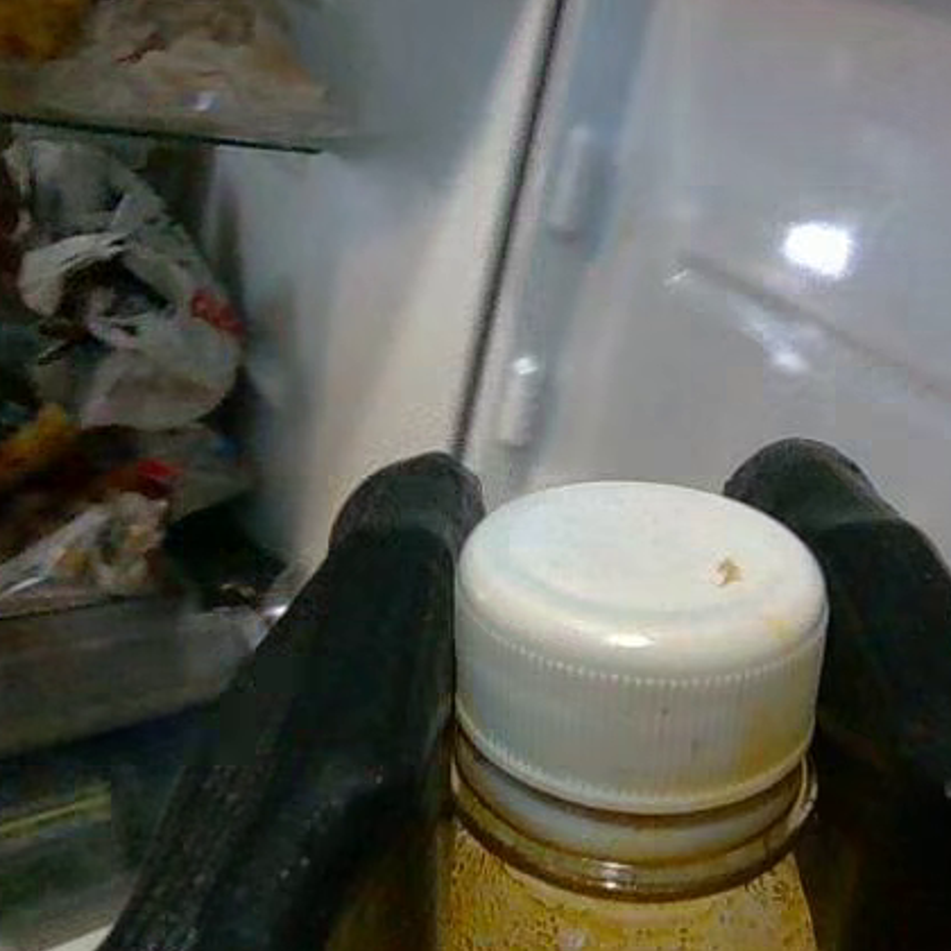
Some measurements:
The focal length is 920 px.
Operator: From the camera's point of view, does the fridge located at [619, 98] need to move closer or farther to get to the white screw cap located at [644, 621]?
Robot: closer
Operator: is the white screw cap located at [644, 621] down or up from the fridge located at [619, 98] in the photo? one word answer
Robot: down
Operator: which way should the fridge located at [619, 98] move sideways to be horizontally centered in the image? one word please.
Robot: left
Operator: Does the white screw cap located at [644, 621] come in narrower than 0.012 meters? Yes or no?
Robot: no
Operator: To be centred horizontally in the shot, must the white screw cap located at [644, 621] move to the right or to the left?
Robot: left
